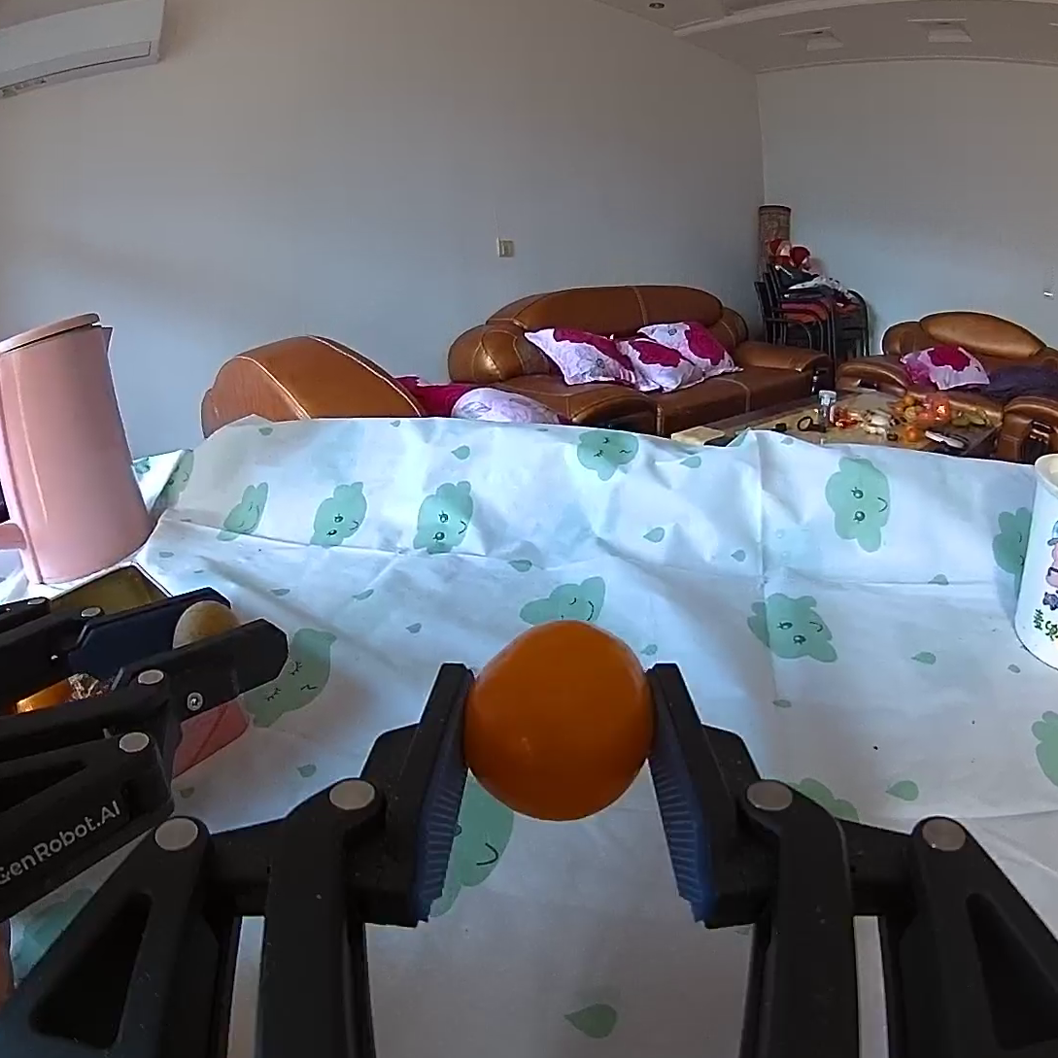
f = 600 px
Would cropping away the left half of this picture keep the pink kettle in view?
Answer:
No
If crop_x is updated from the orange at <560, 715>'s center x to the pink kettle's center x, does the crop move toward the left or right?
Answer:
Left
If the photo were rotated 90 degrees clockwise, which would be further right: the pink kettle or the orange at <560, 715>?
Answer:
The pink kettle
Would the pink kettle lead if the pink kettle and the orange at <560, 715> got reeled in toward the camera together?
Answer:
No
